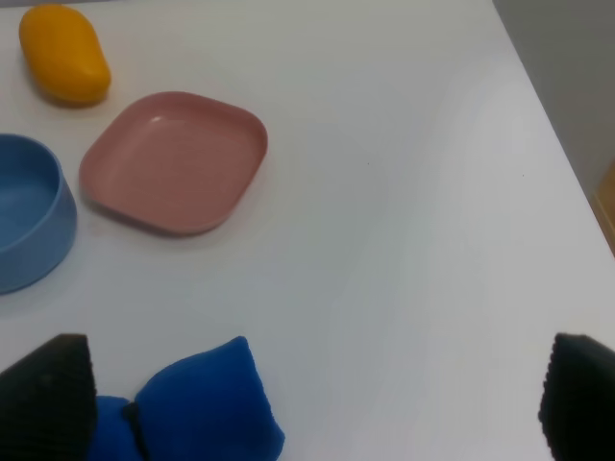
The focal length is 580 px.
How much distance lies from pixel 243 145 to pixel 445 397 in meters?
0.26

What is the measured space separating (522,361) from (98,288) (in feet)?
0.99

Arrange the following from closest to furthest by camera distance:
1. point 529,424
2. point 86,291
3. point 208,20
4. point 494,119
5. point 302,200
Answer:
point 529,424 < point 86,291 < point 302,200 < point 494,119 < point 208,20

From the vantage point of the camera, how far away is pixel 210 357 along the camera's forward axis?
348 millimetres

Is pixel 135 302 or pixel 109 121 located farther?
pixel 109 121

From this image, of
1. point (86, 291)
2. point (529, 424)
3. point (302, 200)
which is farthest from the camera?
point (302, 200)

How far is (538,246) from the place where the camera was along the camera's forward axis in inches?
18.07

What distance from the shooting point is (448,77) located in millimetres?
577

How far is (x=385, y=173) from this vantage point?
500 mm

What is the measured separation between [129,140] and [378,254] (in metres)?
0.23

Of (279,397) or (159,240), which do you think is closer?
(279,397)

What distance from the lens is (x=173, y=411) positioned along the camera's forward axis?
31.6 centimetres

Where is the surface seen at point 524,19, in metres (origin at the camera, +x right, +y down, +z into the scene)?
(0.294, -0.291, 0.810)

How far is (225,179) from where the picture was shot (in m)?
0.49

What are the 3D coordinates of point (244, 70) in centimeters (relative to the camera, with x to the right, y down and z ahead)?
(-6.4, -15.7, 57.4)

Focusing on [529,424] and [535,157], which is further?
[535,157]

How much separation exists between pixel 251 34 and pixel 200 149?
0.567ft

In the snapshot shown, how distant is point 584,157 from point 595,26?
322 millimetres

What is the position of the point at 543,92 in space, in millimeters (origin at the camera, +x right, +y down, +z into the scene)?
(371, -221, 939)

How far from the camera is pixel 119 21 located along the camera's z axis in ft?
2.02

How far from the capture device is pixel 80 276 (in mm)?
431

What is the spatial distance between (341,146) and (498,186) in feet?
0.45

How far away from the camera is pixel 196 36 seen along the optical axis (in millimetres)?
603
